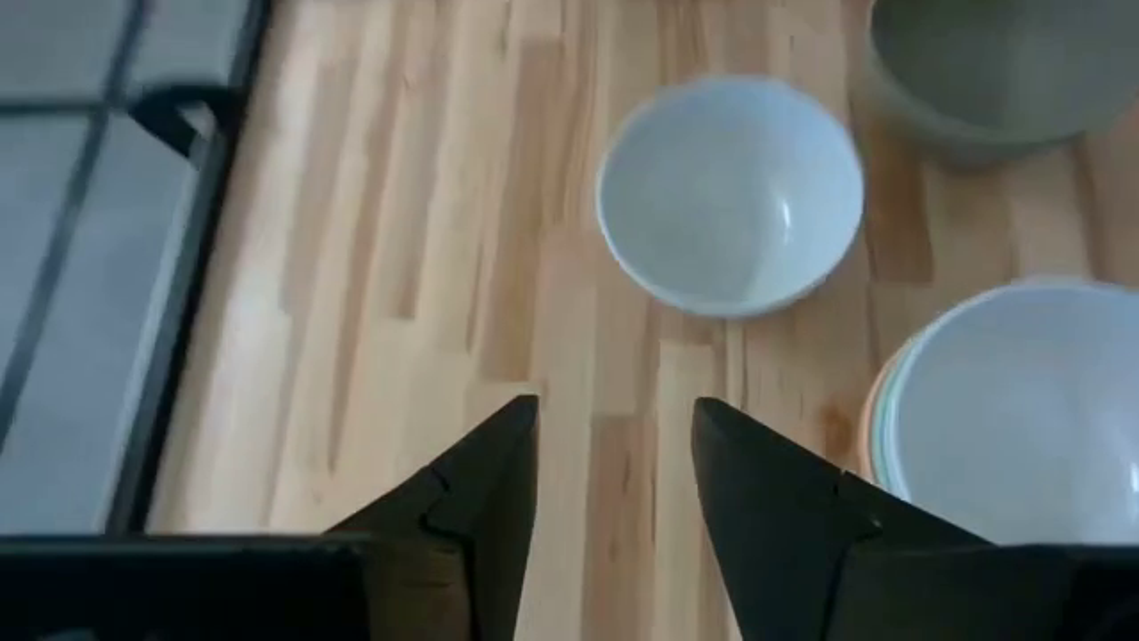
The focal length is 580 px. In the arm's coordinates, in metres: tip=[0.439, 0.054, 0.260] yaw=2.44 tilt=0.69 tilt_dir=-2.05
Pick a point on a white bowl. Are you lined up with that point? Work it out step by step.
White bowl: pixel (730, 180)
Going straight down, the gripper lands at: (670, 490)
Gap right in the image ≈ 0.052 m
Gap up in the image ≈ 0.202 m
Image right, in the arm's axes = (cos(yaw), sin(yaw)) = (cos(2.44), sin(2.44)) = (-0.764, 0.645)
Image up, in the arm's axes = (-sin(yaw), cos(yaw)) = (-0.645, -0.764)
Move = gap right * image right + gap up * image up = 0.052 * (-0.764, 0.645) + 0.202 * (-0.645, -0.764) = (-0.170, -0.121) m
Goal = tip + move = (0.439, 0.054) + (-0.170, -0.121) = (0.269, -0.067) m
Distance to move = sqrt((-0.170)^2 + (-0.121)^2) = 0.209 m
Lined up (within 0.02 m)? 0.209 >= 0.02, so no
